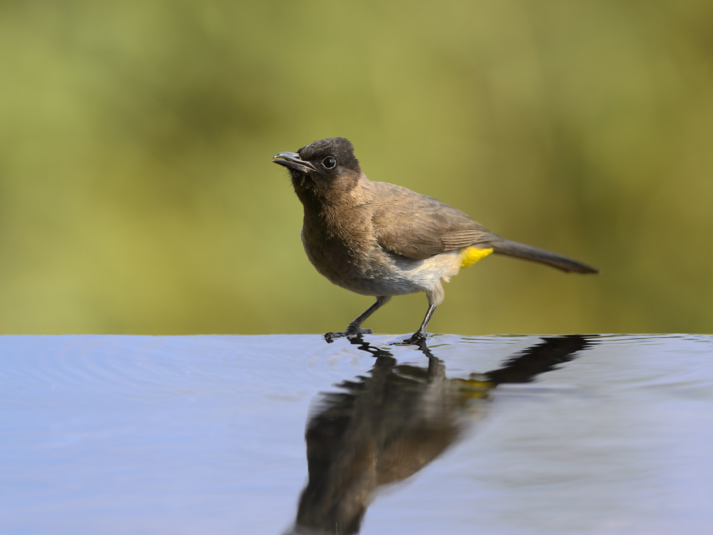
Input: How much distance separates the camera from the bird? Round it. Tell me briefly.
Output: Close to 24 inches.
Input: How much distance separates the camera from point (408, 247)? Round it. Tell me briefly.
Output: Close to 24 inches.
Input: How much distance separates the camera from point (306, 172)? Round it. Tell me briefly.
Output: Close to 24 inches.
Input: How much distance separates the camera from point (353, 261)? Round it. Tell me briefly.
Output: Close to 24 inches.
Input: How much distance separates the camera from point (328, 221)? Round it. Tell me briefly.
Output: Close to 24 inches.
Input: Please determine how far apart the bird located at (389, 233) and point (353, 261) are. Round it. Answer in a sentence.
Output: They're about 1 inch apart.
